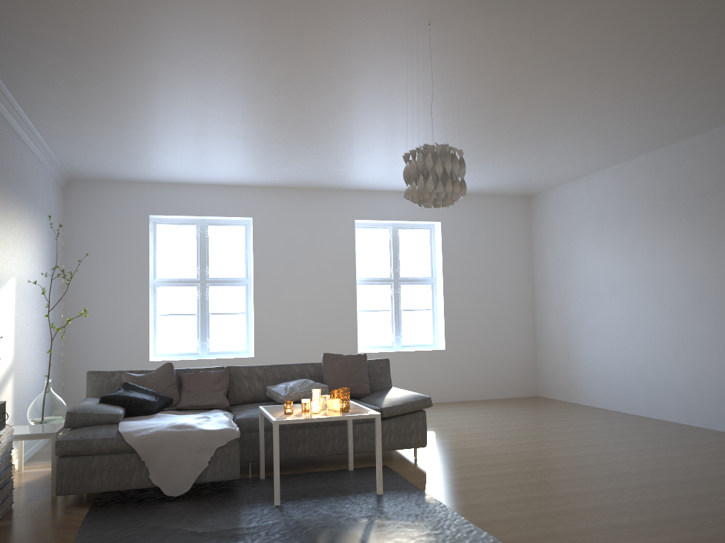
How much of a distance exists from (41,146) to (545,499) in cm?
515

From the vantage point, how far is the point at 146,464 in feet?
12.7

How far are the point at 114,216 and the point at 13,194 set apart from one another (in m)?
2.29

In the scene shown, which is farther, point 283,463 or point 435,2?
point 283,463

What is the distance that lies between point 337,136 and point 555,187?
3.70m

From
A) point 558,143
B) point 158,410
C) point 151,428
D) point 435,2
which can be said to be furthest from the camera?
point 558,143

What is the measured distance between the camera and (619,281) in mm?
7073

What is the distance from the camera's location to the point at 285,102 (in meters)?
4.85

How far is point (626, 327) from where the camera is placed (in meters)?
6.95

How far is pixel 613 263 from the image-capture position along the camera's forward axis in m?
7.16

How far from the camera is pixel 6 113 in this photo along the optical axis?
15.3ft

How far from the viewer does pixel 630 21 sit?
3649 mm

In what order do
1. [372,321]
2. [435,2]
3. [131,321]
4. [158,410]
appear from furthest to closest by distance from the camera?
[372,321] > [131,321] > [158,410] > [435,2]

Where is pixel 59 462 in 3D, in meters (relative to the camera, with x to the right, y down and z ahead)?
(-1.81, 1.08, 3.74)

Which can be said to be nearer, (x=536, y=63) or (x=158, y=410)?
(x=536, y=63)

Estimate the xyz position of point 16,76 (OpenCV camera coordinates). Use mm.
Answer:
(-2319, -1379, 4209)

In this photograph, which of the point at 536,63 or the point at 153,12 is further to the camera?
the point at 536,63

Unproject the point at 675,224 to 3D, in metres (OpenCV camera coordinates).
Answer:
(3.13, -0.57, 6.27)

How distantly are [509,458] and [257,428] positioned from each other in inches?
76.7

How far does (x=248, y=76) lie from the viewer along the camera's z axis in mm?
4321

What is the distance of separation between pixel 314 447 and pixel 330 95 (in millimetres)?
2625

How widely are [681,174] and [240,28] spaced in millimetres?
4648

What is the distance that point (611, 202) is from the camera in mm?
7192
